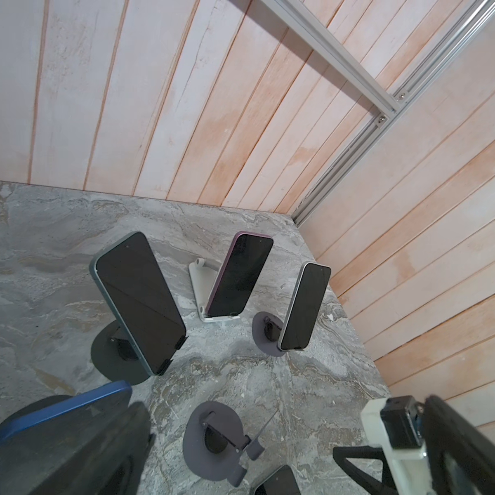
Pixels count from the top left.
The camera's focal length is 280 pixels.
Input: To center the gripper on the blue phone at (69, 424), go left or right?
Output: left
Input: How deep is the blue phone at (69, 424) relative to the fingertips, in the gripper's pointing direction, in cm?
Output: 5.4 cm
